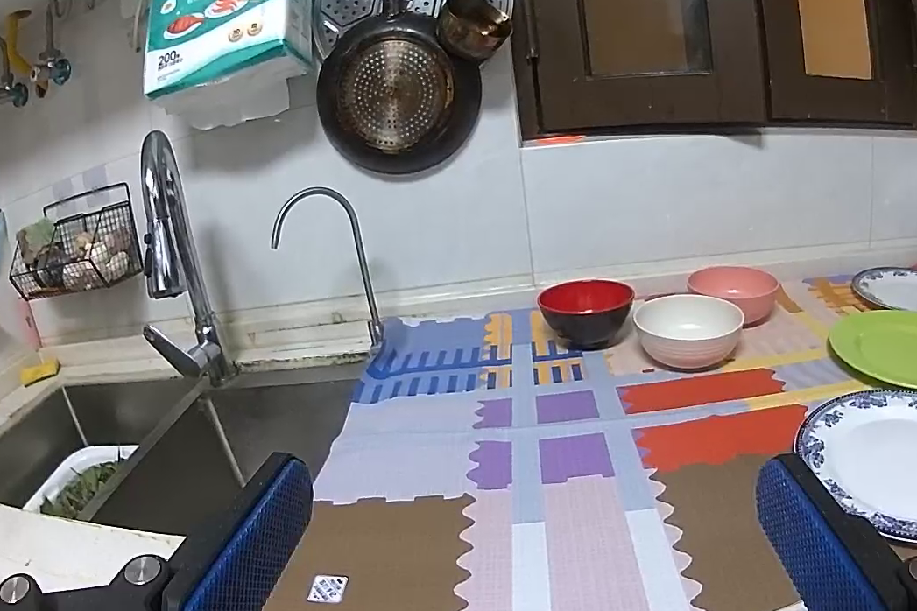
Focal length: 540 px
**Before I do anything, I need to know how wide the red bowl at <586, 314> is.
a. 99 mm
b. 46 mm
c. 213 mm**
a

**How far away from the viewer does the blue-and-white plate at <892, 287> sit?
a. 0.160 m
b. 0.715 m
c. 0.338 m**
b

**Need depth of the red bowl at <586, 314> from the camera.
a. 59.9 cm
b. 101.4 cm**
a

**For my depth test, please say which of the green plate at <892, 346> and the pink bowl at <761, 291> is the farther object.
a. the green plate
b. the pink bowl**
b

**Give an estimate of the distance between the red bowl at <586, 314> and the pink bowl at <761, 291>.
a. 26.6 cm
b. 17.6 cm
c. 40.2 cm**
a

